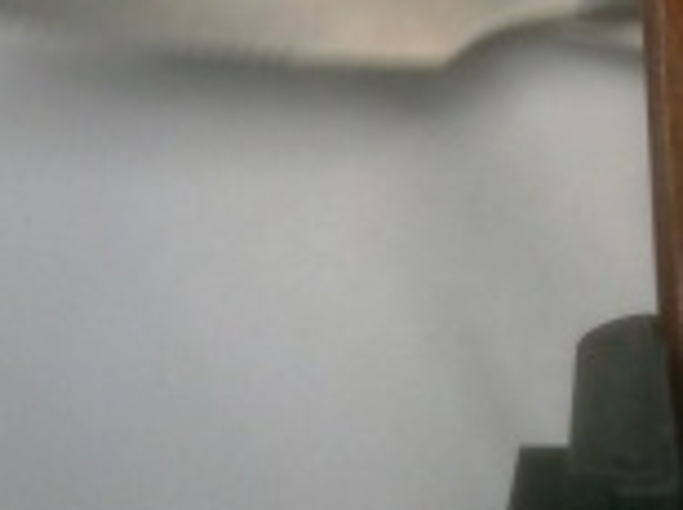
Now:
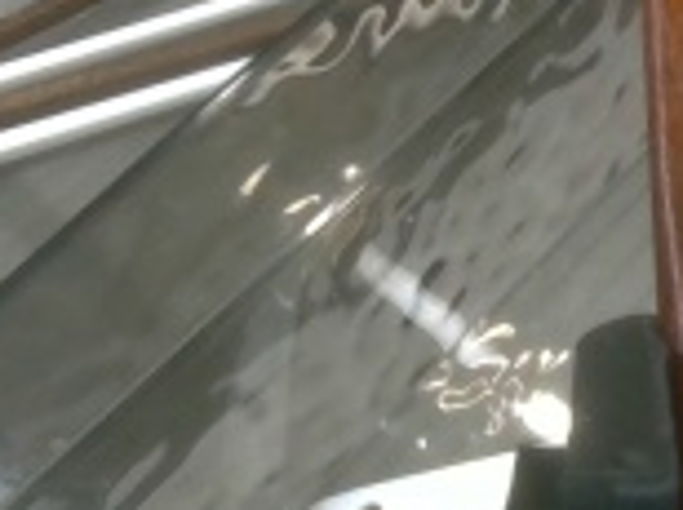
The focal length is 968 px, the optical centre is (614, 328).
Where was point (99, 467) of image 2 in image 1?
out of view
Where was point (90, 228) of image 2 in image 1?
out of view
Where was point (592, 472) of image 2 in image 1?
on the gripper
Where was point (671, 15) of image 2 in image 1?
moved
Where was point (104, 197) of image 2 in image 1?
out of view
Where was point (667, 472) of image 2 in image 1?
on the gripper
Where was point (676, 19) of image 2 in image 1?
moved
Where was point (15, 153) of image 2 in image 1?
out of view
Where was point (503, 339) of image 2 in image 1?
out of view
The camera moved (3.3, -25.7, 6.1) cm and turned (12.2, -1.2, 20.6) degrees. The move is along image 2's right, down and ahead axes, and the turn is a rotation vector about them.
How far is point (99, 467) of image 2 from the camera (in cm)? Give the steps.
In image 1: out of view, so can't triangulate
Depth by eye ≈ 16.0 cm
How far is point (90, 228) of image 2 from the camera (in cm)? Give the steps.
In image 1: out of view, so can't triangulate
Depth by eye ≈ 17.4 cm
